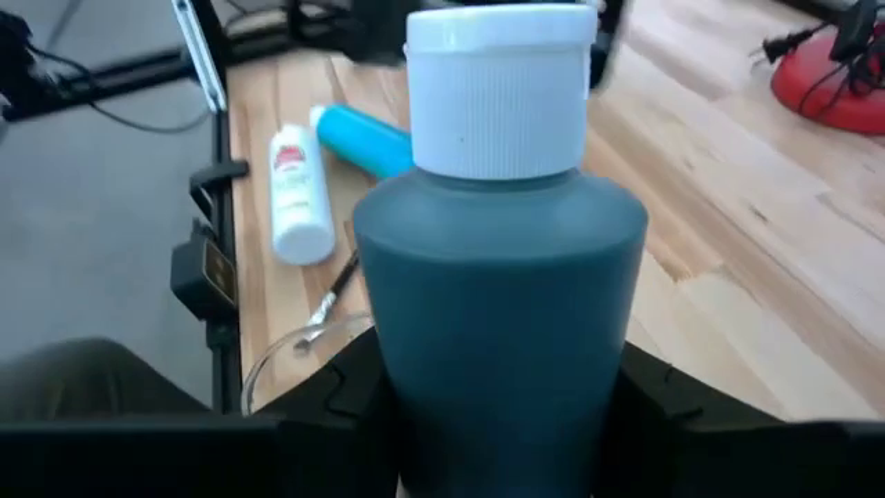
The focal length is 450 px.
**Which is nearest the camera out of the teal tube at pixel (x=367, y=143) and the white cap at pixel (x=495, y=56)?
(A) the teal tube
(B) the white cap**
(B) the white cap

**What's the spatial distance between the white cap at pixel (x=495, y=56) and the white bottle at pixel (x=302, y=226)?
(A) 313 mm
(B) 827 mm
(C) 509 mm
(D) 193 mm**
(A) 313 mm

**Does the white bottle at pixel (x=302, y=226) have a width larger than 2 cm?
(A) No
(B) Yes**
(B) Yes

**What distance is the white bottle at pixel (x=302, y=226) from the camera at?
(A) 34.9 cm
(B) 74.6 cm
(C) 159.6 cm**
(A) 34.9 cm

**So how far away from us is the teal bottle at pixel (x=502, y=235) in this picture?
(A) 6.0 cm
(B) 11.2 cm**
(A) 6.0 cm

